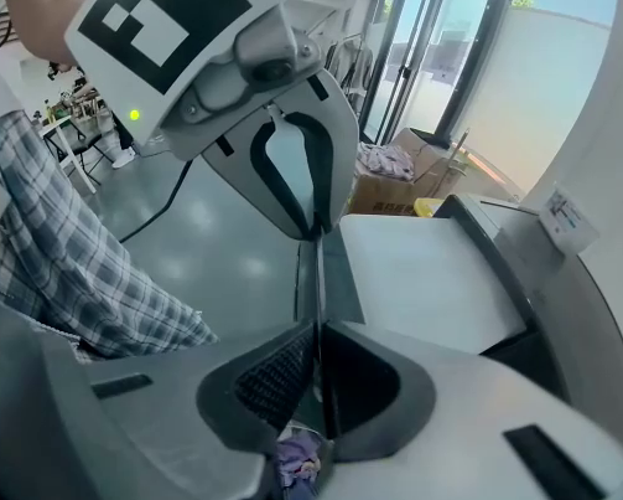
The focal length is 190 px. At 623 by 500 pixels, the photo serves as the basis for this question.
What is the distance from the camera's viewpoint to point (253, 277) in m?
1.020

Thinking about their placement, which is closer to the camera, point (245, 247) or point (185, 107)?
point (185, 107)

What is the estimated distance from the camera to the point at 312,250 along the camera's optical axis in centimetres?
15.0

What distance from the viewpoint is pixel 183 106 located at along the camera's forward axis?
0.075 metres

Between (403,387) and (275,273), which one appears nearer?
(403,387)

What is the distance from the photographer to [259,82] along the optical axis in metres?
0.072

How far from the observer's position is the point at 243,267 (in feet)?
3.422

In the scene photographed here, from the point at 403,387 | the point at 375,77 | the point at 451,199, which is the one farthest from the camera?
the point at 375,77

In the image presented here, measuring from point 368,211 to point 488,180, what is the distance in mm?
935

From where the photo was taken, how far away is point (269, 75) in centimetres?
6.8

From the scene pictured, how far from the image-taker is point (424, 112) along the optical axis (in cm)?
144.3

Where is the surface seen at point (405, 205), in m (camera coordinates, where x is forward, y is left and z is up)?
(1.184, -0.656, 0.304)

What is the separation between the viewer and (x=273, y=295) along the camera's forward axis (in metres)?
0.984

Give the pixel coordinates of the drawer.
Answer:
(425,273)

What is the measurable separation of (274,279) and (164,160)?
1.733m

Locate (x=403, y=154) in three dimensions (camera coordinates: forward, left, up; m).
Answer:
(1.106, -0.635, 0.656)

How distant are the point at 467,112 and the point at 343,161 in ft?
5.961

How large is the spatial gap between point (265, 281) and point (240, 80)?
1.008 meters
